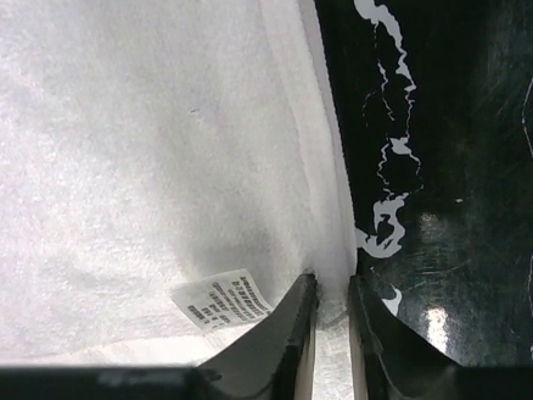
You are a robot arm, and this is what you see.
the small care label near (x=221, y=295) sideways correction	Left by 3.7 cm.
